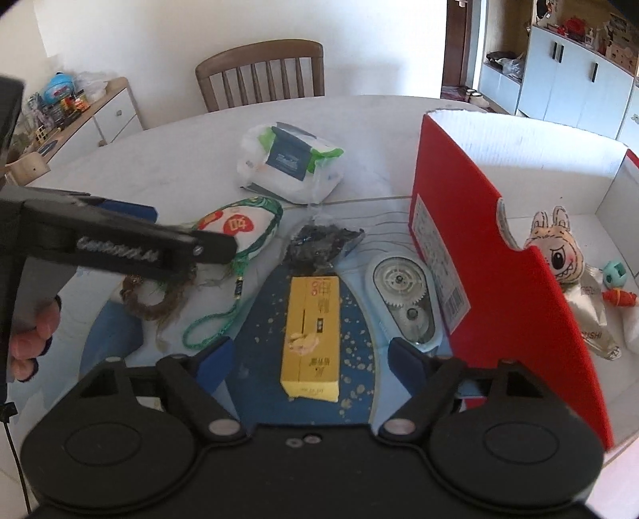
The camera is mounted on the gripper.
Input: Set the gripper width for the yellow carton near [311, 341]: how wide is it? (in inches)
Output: 1.2 in
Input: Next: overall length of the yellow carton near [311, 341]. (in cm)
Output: 7.4 cm
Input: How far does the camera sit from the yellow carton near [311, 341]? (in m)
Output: 0.163 m
